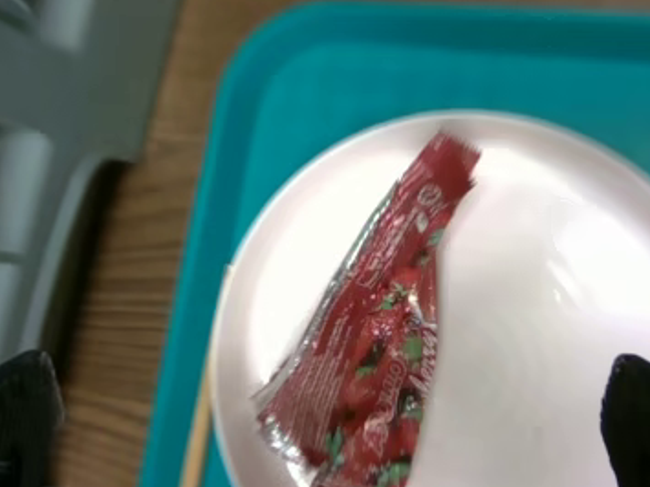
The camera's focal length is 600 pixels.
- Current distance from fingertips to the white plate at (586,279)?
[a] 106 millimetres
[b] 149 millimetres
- [b]
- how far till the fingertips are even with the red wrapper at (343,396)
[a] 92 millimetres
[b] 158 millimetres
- [a]
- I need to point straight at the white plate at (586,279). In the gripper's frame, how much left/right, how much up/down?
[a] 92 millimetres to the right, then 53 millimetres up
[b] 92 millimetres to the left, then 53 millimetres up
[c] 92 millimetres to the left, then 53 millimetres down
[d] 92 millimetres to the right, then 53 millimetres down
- [d]
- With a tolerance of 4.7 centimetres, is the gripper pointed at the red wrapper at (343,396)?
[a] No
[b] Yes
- [a]
